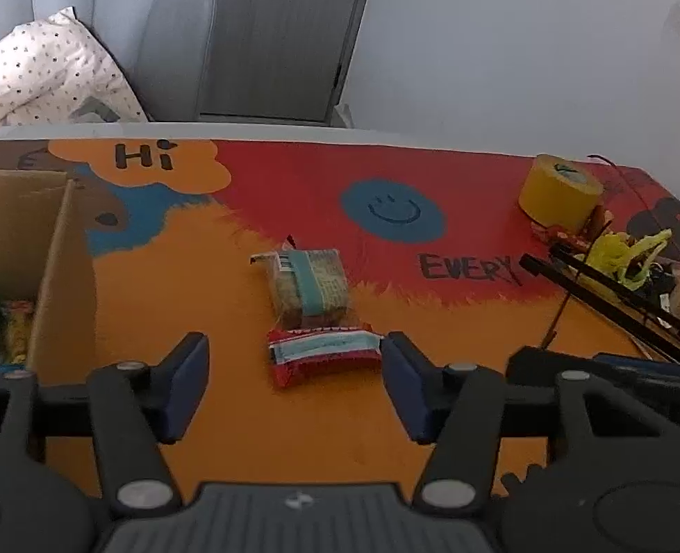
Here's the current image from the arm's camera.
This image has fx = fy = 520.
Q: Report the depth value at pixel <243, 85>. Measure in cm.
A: Close to 190 centimetres.
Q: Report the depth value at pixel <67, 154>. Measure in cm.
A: Close to 38 centimetres.
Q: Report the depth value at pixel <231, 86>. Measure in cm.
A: Close to 188 centimetres.
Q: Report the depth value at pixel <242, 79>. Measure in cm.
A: Close to 188 centimetres.
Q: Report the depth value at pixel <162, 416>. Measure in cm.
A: Close to 10 centimetres.
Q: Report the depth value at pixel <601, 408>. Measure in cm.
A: Close to 9 centimetres.
